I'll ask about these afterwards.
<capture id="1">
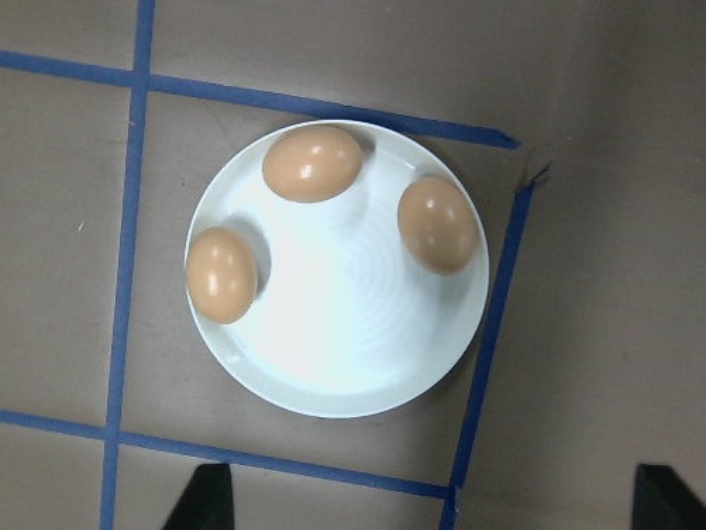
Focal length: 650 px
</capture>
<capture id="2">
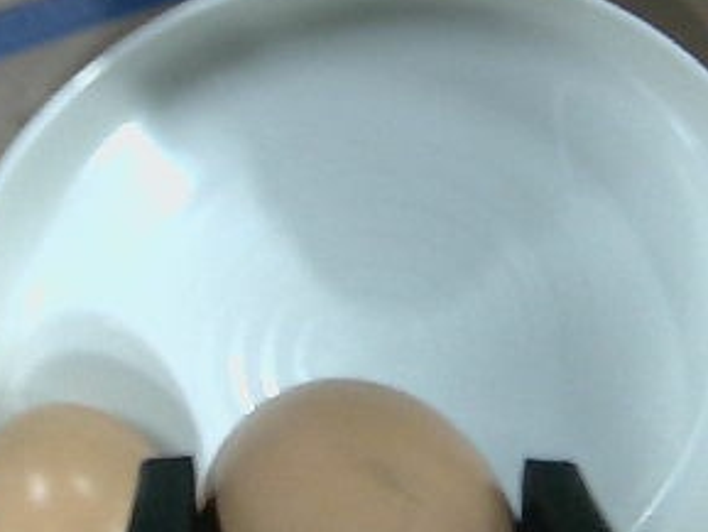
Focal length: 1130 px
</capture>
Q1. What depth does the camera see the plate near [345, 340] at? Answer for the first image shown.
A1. Around 16.3 in.

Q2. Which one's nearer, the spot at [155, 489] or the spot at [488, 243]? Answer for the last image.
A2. I'd say the spot at [155, 489].

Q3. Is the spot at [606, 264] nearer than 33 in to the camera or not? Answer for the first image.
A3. yep

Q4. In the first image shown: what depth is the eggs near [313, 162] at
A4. About 14.1 in from the camera.

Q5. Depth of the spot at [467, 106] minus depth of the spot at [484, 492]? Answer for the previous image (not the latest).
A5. Close to -2.3 in.

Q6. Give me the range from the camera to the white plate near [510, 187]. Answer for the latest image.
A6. It's about 9.5 in away.

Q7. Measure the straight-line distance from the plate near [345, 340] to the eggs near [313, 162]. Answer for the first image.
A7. Somewhere around 4.7 in.

